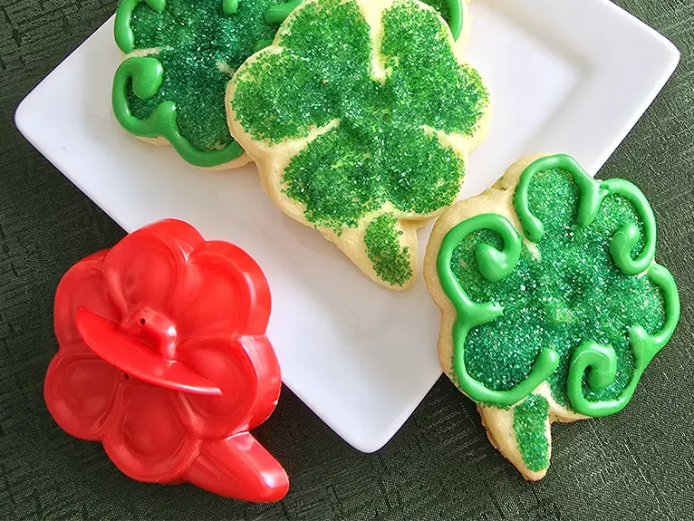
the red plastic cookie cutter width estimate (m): 0.066
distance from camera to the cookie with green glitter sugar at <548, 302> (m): 0.295
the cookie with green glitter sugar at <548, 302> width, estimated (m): 0.071
